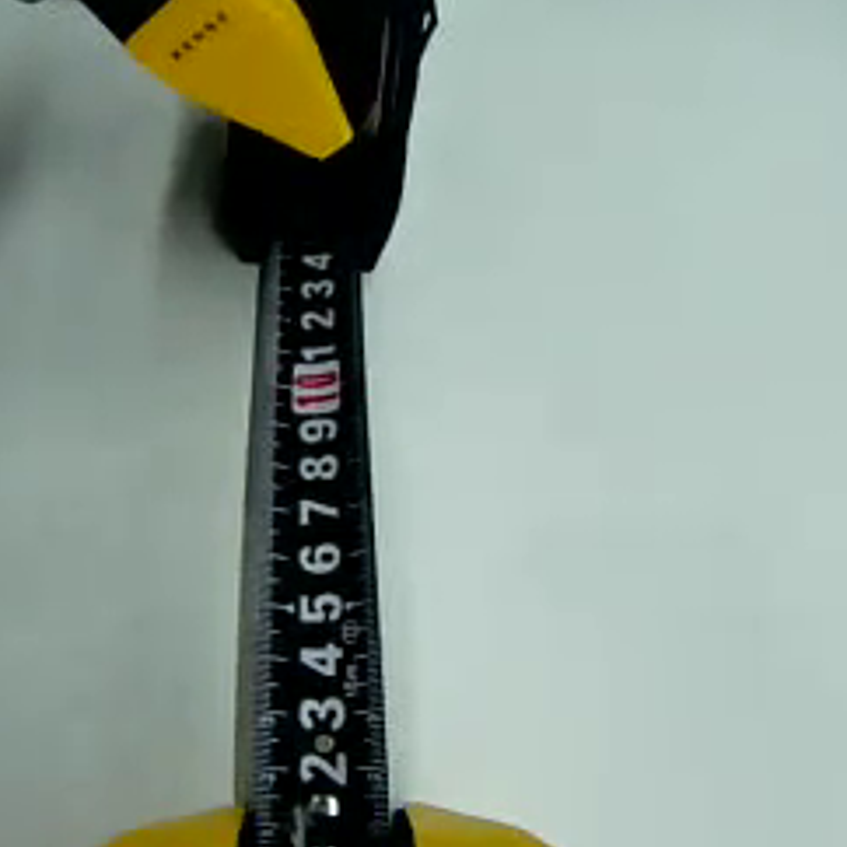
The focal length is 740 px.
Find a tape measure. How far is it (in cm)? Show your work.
Location: (313, 586)
Edges: (252, 573), (371, 567)
Size in the image = √((371 - 252)² + (573 - 567)²) = 119 px
True size ≈ 2.2 cm
Distance from the camera = focal length · true size / size in the image = 740 · 2.2 / 119 = 13.7 cm
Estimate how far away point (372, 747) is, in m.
0.116
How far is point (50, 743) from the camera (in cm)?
12.9
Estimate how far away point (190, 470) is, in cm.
16.0
